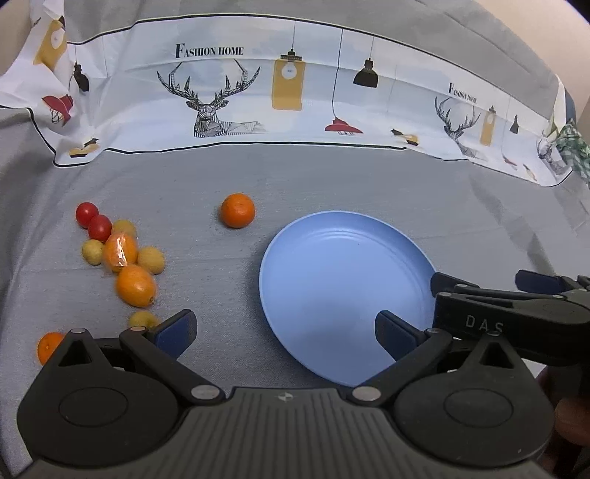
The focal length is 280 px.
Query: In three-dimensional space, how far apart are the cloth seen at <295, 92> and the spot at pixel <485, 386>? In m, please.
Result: 0.569m
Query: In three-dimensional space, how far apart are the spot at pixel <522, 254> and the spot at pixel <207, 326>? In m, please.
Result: 0.548m
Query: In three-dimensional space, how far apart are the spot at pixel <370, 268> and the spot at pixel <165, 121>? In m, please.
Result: 0.425m
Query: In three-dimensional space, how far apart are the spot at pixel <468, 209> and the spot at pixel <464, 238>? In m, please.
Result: 0.087m
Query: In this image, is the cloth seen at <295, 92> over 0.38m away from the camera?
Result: Yep
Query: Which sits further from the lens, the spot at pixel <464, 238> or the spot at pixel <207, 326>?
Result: The spot at pixel <464, 238>
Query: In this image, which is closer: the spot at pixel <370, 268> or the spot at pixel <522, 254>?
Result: The spot at pixel <370, 268>
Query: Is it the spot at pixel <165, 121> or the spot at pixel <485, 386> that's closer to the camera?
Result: The spot at pixel <485, 386>
